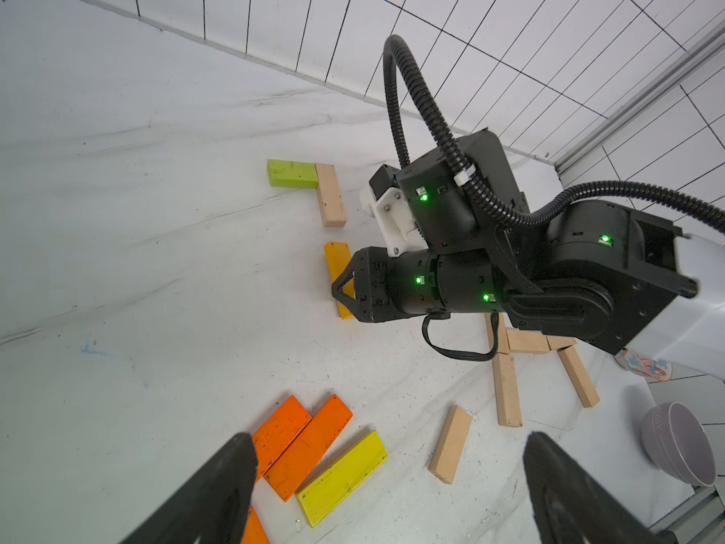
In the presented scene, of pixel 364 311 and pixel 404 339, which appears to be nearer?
pixel 364 311

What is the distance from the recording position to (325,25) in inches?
18.57

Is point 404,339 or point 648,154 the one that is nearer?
point 404,339

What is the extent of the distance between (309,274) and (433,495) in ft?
0.881

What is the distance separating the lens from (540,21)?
0.494m

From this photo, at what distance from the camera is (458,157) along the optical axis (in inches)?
6.57

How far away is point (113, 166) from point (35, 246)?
0.099 metres

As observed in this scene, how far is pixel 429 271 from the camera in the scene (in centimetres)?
25.2

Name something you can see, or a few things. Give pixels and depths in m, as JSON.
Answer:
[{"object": "orange blocks", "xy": [310, 443], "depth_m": 0.292}, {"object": "green block", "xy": [292, 173], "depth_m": 0.402}, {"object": "yellow block", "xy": [340, 474], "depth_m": 0.291}, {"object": "loose wood block", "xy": [451, 443], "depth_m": 0.344}]

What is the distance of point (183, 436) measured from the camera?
0.269 meters

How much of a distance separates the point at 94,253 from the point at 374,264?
25.6 centimetres

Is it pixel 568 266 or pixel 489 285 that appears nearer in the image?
pixel 568 266

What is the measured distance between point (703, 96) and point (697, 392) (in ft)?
1.794

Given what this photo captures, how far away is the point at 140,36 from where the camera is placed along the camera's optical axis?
40.9cm

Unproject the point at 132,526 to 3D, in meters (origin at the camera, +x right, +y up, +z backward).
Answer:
(-0.168, -0.175, -0.238)

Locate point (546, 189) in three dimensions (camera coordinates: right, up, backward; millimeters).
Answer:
(447, 186, -709)

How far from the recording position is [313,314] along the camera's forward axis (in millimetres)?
355

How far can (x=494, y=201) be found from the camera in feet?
0.581
